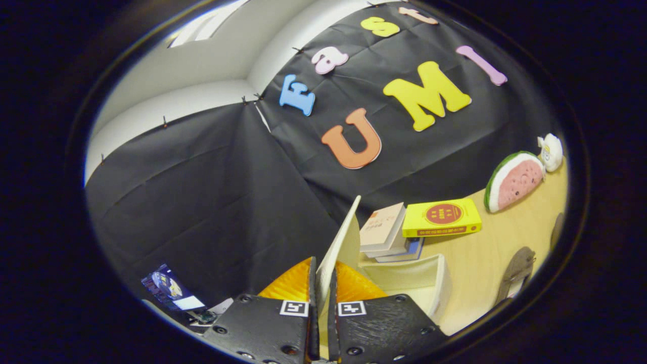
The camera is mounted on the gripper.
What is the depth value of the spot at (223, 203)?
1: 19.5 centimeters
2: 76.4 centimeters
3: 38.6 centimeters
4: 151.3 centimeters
2
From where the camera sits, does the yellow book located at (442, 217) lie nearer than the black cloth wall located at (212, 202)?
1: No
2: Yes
2
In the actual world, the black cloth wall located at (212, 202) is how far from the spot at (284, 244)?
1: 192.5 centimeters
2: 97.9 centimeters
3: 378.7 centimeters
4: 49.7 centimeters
4
